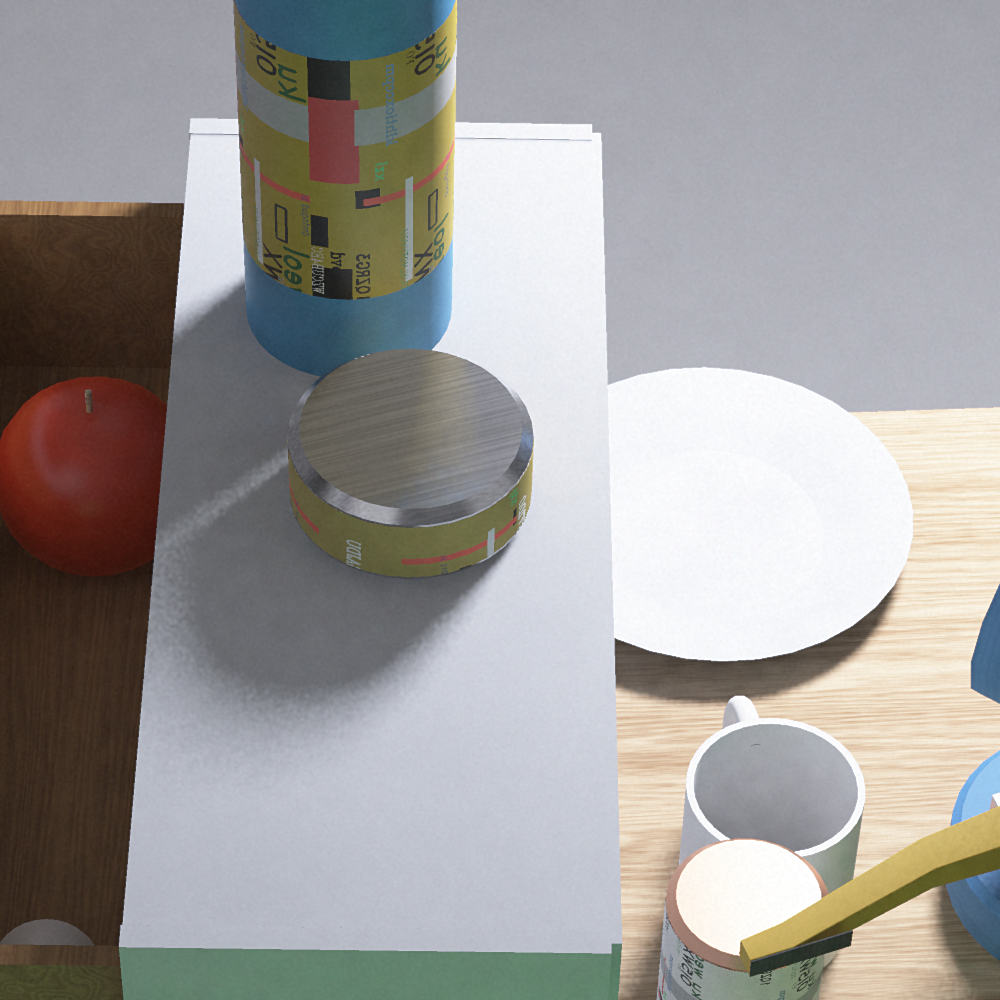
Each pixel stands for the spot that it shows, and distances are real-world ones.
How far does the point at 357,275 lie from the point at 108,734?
0.203 metres

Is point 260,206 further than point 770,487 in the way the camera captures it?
No

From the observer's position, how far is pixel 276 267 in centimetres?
132.9

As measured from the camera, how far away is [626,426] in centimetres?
182.7

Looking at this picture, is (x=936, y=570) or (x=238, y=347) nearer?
(x=238, y=347)

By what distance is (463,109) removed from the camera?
116.30 inches

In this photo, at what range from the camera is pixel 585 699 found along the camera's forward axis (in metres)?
1.256

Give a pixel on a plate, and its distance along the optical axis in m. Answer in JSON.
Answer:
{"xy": [746, 515], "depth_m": 1.799}

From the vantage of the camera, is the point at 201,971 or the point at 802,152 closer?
the point at 201,971

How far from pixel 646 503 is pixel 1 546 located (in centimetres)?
44.0

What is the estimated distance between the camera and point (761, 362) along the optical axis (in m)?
2.768

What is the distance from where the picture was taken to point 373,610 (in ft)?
4.204

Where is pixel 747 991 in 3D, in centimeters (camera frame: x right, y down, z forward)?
(9.8, 19.5, 148.6)

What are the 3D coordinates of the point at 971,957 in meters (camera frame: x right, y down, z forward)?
(0.205, 0.199, 1.628)

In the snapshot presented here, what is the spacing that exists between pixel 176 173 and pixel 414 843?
1736 mm

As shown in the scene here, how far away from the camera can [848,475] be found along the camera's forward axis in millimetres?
1807

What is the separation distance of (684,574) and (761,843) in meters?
0.278

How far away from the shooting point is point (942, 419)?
1851mm
